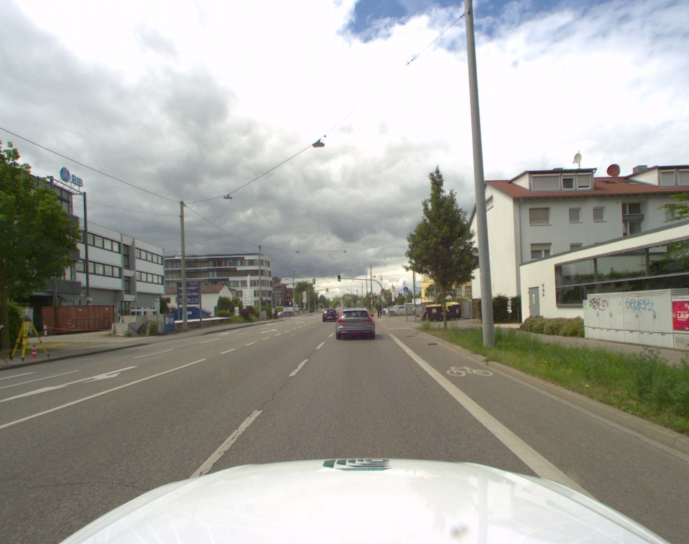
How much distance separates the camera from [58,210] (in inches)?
705

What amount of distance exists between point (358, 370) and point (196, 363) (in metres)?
4.76

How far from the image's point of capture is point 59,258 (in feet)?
60.1

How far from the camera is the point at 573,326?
1594cm

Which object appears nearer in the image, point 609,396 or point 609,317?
point 609,396

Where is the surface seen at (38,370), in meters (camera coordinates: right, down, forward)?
(-8.59, 2.77, 11.38)

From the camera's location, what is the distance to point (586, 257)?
1785 centimetres

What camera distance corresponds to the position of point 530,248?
101 ft

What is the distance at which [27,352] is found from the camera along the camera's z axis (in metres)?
16.7

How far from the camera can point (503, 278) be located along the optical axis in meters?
33.4

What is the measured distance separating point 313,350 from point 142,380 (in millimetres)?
6689

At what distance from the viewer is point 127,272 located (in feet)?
199

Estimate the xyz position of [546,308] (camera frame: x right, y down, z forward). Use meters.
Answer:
(10.91, 1.96, 21.53)

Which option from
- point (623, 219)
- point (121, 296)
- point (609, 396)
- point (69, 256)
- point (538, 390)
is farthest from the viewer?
point (121, 296)

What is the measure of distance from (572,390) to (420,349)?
7419mm

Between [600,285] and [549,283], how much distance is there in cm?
234

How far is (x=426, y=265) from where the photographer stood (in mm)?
21853

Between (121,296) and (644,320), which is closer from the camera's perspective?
(644,320)

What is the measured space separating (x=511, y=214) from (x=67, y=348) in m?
29.9

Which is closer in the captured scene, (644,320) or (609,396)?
(609,396)

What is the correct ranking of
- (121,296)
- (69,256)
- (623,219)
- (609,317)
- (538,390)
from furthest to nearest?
(121,296) > (623,219) > (69,256) > (609,317) > (538,390)

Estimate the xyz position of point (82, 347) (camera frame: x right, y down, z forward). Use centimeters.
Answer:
(-1209, 350, 1880)

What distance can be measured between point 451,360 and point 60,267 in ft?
60.2
